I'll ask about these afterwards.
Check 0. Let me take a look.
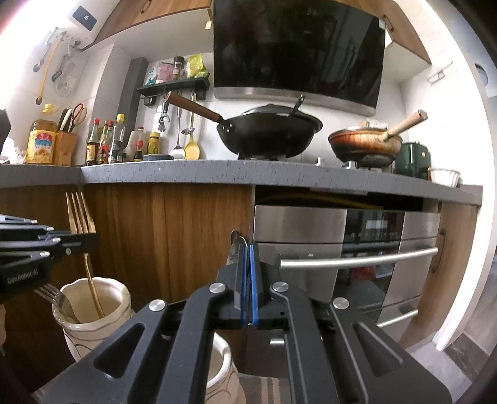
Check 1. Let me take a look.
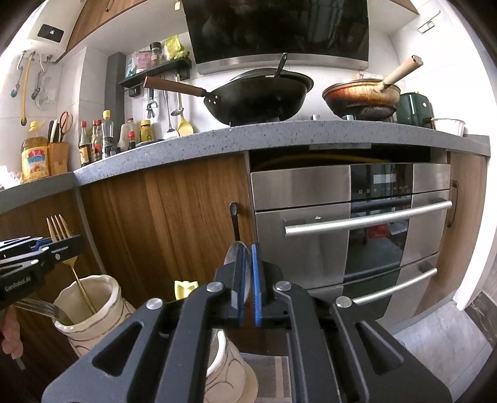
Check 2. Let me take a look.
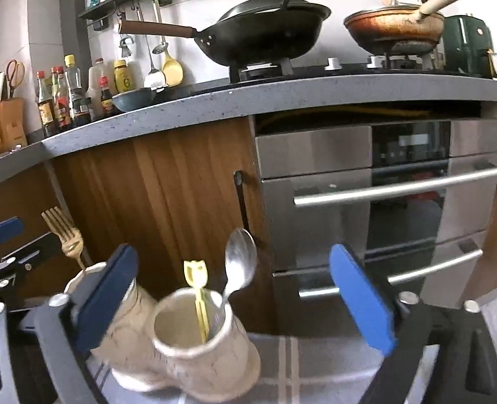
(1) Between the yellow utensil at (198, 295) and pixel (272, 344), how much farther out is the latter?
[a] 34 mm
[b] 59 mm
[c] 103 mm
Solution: [b] 59 mm
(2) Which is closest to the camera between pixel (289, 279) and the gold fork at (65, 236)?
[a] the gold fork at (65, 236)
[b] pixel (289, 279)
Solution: [a] the gold fork at (65, 236)
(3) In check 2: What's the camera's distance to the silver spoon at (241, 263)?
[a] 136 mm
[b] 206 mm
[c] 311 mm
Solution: [b] 206 mm
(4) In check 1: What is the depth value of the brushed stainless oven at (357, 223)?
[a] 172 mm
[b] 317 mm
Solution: [b] 317 mm
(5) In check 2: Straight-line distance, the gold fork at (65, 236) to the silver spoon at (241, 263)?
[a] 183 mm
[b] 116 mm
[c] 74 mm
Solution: [a] 183 mm
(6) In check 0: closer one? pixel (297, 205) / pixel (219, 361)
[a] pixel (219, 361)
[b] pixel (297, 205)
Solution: [a] pixel (219, 361)
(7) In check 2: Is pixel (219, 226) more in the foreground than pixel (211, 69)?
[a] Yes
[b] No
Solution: [a] Yes
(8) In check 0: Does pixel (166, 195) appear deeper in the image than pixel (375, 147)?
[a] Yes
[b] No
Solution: [b] No
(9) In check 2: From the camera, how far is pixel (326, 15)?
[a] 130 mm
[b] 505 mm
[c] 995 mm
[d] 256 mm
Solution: [b] 505 mm
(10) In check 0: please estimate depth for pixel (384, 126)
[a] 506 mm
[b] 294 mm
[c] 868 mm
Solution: [c] 868 mm
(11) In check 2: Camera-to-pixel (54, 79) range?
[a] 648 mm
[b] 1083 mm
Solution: [a] 648 mm
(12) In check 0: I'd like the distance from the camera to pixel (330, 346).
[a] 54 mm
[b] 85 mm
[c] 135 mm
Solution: [a] 54 mm
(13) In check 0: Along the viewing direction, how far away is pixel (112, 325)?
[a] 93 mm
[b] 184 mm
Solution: [a] 93 mm
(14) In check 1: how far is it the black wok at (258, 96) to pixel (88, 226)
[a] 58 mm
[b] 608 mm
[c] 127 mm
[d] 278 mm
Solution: [b] 608 mm
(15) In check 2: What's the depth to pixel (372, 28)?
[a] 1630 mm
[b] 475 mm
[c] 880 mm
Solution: [b] 475 mm
